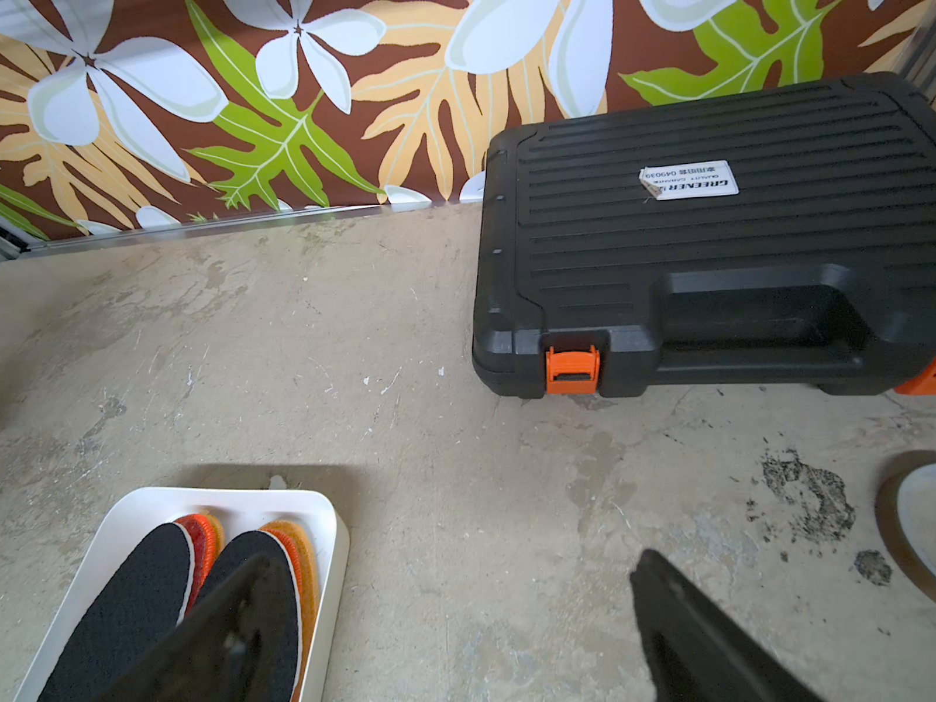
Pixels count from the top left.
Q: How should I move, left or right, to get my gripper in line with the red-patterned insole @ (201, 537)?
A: The answer is left.
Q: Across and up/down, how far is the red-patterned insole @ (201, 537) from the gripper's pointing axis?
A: Shift 7.1 inches to the left and 5.9 inches down.
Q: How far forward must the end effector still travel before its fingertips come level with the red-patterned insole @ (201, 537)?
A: Looks like 5.2 inches.
